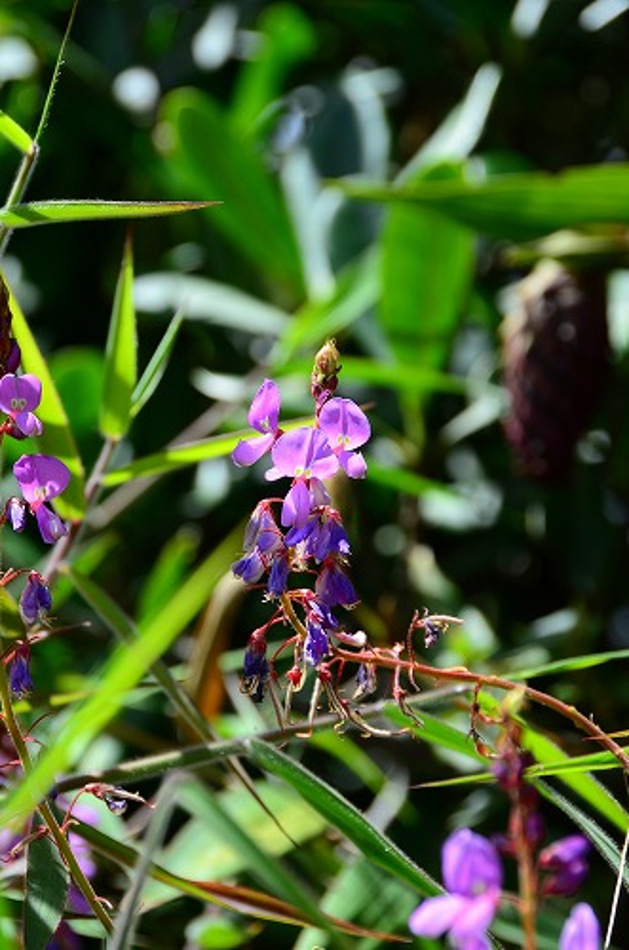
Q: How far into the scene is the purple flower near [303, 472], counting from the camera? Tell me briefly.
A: Depth: 0.318 meters.
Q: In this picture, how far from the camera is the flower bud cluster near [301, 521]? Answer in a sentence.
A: Its depth is about 0.315 meters.
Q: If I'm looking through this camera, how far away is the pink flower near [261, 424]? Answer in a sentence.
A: The depth is 0.324 meters.
